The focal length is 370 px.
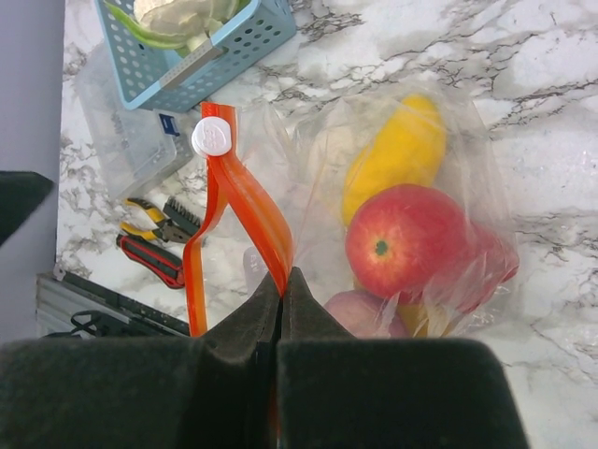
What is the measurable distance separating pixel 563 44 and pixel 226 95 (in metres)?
0.339

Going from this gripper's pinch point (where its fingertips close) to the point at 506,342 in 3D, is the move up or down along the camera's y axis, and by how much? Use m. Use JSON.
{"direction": "down", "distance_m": 0.080}

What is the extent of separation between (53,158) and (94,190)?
17.0 cm

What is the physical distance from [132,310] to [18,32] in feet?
1.652

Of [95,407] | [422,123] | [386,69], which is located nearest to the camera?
[95,407]

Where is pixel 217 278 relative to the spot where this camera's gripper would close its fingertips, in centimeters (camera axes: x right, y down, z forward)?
(-10.2, 4.7, 32.4)

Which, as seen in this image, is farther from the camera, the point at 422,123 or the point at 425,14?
the point at 425,14

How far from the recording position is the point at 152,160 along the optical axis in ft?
1.522

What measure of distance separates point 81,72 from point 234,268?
37.3 centimetres

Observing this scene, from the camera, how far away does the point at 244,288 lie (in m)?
0.452

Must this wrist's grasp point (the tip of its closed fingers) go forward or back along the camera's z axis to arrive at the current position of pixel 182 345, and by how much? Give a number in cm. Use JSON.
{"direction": "back", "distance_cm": 11.5}

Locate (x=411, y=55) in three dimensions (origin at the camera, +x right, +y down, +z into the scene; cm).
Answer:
(10.2, -15.8, 33.8)

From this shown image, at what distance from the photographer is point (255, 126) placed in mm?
408

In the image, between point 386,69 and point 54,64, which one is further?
point 54,64

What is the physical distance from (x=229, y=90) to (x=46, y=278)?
1.786 feet

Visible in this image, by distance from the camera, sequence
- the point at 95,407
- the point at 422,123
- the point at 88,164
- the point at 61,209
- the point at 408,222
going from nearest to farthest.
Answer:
1. the point at 95,407
2. the point at 408,222
3. the point at 422,123
4. the point at 88,164
5. the point at 61,209

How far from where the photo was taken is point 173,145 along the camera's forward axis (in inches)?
17.68

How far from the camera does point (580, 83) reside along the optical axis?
27.7cm

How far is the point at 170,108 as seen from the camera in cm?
44.5

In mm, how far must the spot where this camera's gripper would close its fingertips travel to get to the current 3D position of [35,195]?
152

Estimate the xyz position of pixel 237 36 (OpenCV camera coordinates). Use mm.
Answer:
(-62, -185, 353)

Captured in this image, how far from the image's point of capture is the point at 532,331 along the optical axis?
0.989ft

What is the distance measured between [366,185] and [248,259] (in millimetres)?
211

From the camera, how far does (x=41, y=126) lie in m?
0.660

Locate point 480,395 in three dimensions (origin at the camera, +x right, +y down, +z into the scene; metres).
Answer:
(0.015, 0.014, 0.031)

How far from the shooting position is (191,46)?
37.5 centimetres

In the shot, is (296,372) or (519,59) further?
(519,59)
